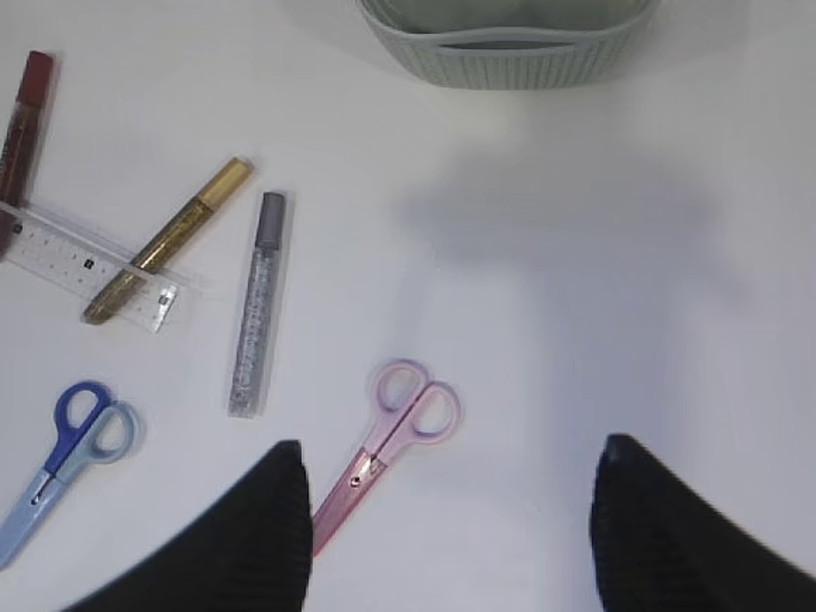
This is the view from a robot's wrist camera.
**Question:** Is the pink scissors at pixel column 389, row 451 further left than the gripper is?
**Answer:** Yes.

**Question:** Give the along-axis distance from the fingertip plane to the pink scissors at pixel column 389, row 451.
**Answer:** 0.219 meters ahead.

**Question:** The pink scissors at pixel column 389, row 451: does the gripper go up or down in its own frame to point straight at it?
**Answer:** Move the gripper down.

